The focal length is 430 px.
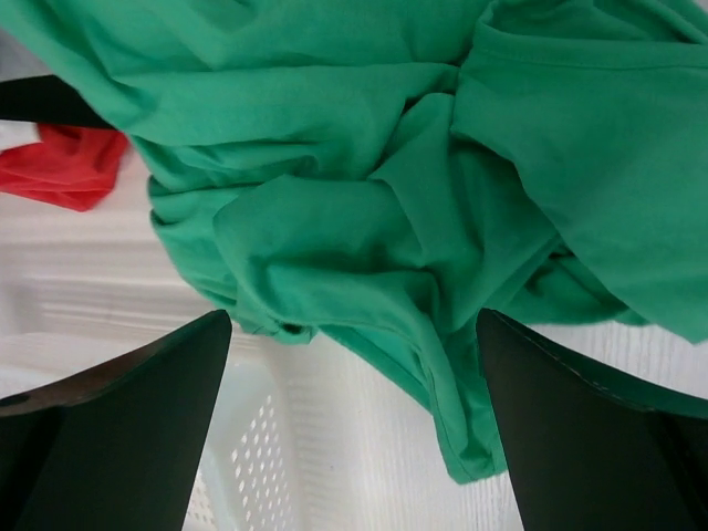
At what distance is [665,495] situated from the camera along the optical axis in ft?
0.206

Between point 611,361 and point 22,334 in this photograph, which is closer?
point 611,361

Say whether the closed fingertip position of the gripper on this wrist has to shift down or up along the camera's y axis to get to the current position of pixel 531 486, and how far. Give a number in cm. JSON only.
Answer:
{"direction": "down", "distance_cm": 3.6}

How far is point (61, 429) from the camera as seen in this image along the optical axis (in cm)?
6.7

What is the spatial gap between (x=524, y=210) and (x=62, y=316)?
412 mm

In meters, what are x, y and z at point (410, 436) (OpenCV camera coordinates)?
(0.036, 0.107, 0.280)

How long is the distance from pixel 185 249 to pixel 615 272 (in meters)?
0.220

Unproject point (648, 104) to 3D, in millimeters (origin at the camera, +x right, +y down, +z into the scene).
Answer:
(104, -59, 151)

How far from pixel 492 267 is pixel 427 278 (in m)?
0.034

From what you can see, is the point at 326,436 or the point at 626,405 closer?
the point at 626,405

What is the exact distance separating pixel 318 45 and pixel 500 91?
2.91 inches

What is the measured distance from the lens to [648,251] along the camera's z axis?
0.168 metres

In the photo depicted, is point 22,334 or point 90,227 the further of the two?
point 22,334

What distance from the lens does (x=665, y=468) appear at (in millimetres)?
61

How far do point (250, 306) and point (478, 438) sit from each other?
0.472 feet

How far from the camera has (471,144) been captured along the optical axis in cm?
17.9

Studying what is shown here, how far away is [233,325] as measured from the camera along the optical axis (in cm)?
31.2

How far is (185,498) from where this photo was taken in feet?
0.378

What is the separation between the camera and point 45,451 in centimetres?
6.4

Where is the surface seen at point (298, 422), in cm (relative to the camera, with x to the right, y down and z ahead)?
(-4.2, 11.1, 31.7)

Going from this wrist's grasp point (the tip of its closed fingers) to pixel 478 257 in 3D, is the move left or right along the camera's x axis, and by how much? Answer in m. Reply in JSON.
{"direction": "right", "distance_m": 0.056}

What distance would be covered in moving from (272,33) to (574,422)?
0.535 ft

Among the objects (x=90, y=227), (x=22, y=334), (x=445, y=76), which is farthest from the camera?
(x=22, y=334)

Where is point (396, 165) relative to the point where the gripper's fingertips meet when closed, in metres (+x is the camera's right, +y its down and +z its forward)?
(0.018, -0.061, 0.027)

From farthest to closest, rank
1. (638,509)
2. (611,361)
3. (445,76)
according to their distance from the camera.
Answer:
(611,361) → (445,76) → (638,509)

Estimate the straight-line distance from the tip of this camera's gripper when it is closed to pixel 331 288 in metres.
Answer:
0.049

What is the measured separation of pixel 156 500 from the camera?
99 mm
